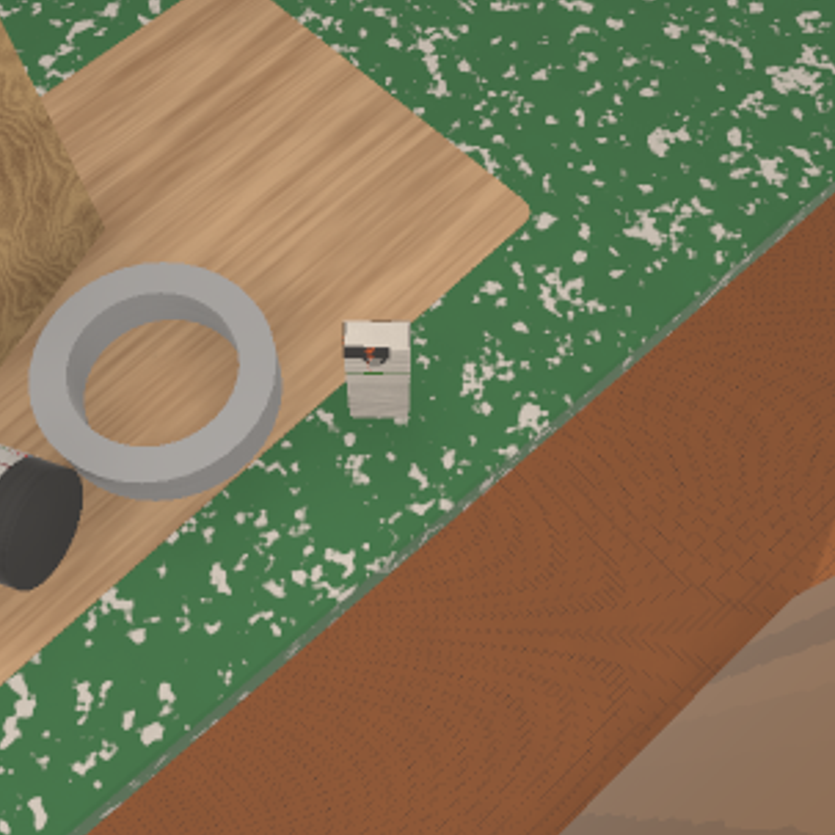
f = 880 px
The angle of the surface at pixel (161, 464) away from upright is 89°.
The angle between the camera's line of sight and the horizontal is 66°.
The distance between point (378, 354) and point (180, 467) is 98 mm.
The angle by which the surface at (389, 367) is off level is 90°.
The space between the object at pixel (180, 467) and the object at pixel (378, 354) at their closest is 32 mm.
